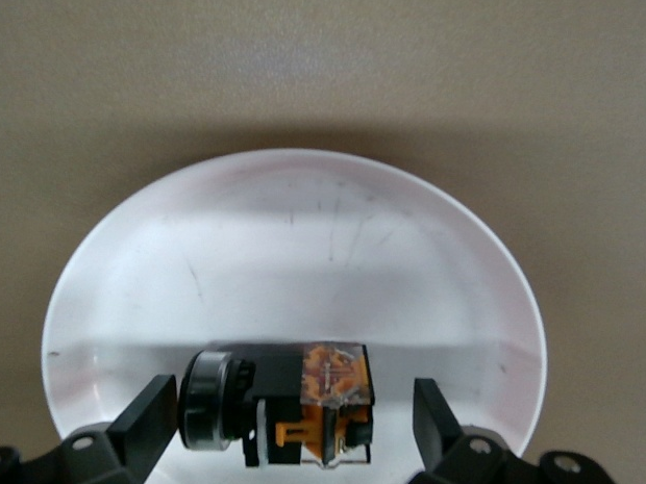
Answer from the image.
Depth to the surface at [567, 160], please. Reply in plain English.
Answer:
The surface at [567, 160] sits about 14.0 centimetres away.
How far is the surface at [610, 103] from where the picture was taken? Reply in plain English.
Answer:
Approximately 13.4 centimetres.
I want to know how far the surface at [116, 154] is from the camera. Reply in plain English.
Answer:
About 13.9 centimetres.
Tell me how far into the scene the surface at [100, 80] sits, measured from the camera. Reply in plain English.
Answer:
The camera is 13.1 centimetres from the surface at [100, 80].
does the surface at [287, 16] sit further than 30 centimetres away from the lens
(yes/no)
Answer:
no
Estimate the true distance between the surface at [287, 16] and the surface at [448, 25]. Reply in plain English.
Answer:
The distance is about 5.1 centimetres.
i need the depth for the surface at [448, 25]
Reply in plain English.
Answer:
I'd estimate 12.6 centimetres.
